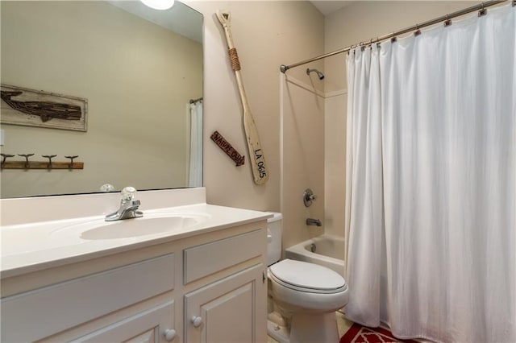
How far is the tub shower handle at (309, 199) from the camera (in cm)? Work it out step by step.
Endpoints: (309, 188), (309, 207)
True size: about 16.8 cm
Size in the image = 207 - 188 = 19 px
Focal length: about 250 px
Depth = focal length * true size / size in the image = 250 * 16.8 / 19 = 221.1 cm
